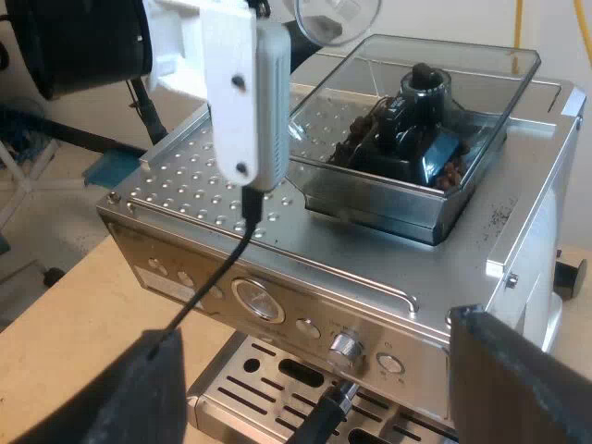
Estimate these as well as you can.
the point at (275,160) depth value (millimeters)	276
the espresso machine at (305,277) camera depth (millimeters)	355
the bean hopper at (416,120) range from camera (millimeters)	385
distance to the point at (406,119) minus distance to the point at (434,208) (millimeters)	54
viewer distance to the point at (83,306) (millimeters)	834
distance from camera to the dark handle at (324,416) (millimeters)	464
